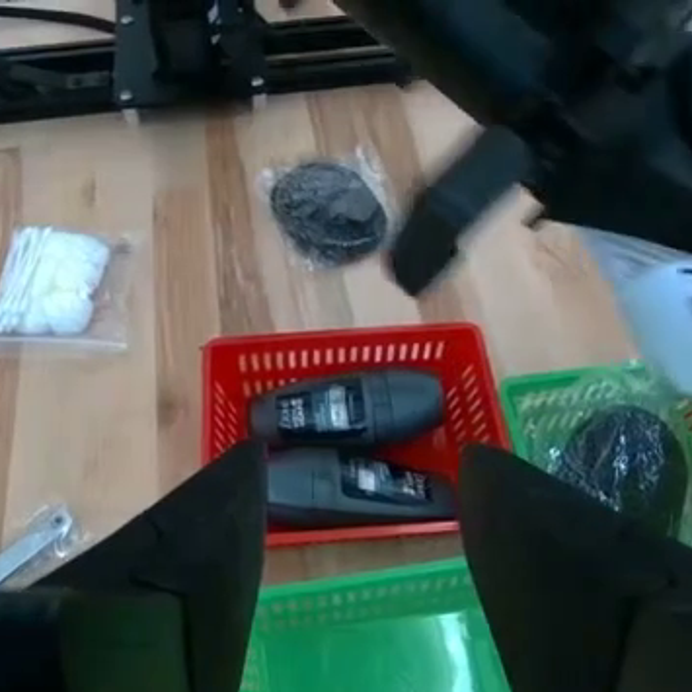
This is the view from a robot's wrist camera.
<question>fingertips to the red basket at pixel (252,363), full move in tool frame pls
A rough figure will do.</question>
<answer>The gripper should go 4 centimeters left, 8 centimeters down and 24 centimeters forward.</answer>
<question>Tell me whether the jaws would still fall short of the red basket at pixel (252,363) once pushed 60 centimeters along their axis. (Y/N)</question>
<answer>N</answer>
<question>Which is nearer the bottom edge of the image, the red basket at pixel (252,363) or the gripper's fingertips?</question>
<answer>The gripper's fingertips are closer to the bottom edge than the red basket at pixel (252,363).</answer>
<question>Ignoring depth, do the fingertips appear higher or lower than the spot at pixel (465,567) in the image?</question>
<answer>In the image, the fingertips appear higher than the spot at pixel (465,567).</answer>
